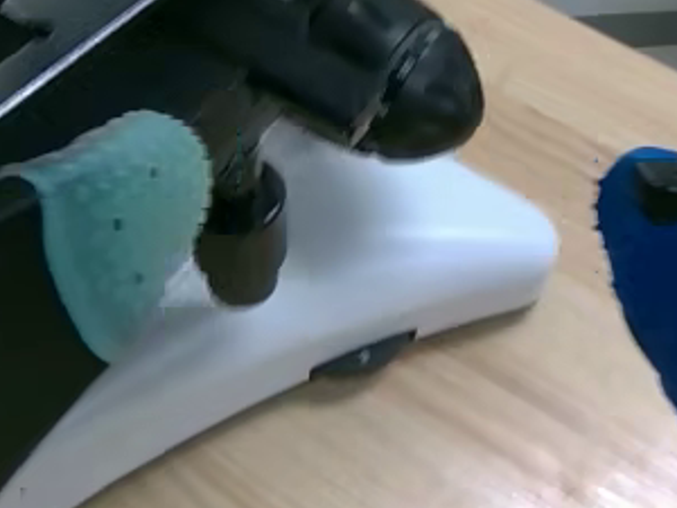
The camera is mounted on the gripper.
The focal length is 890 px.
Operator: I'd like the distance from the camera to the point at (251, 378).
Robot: 0.323 m
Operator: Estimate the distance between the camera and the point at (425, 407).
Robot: 0.359 m
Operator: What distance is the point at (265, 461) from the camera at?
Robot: 0.347 m
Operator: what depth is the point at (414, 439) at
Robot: 0.352 m
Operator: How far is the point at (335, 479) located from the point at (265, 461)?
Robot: 0.027 m
